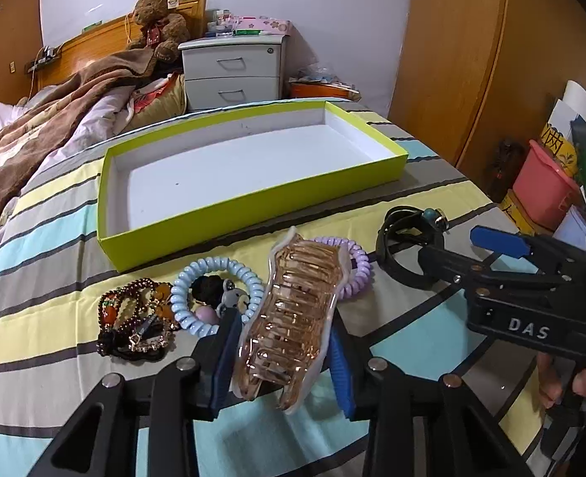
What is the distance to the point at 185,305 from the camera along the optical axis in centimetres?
12.5

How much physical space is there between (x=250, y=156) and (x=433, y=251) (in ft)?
0.64

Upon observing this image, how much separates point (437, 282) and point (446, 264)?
1.66 inches

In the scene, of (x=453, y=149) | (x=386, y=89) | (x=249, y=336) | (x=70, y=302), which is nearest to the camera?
(x=249, y=336)

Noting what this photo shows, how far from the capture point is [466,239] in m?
0.20

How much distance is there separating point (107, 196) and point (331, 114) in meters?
0.28

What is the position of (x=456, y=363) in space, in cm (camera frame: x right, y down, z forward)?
(10.8, 7.9, 12.7)

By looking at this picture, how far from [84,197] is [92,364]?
18.3 centimetres

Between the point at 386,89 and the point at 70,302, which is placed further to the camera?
the point at 386,89

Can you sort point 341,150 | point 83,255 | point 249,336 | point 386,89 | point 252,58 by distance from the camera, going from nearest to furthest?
point 249,336 → point 83,255 → point 341,150 → point 252,58 → point 386,89

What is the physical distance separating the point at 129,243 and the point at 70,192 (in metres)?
0.17

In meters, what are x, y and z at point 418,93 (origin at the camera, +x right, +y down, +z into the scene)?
(0.558, -0.641, 0.910)

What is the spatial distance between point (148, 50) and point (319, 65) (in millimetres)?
825

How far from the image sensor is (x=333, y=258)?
0.11 m

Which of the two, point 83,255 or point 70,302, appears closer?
point 70,302

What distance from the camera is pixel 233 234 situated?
18.3 cm

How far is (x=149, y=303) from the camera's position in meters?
0.13

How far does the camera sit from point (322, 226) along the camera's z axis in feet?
0.64

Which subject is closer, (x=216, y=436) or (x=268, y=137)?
(x=216, y=436)

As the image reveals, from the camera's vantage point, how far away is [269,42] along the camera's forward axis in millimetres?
738

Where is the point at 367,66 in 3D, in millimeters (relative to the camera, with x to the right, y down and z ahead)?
(421, -946, 1144)

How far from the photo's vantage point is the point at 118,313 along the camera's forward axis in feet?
0.41

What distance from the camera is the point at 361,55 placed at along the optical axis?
3.613 feet
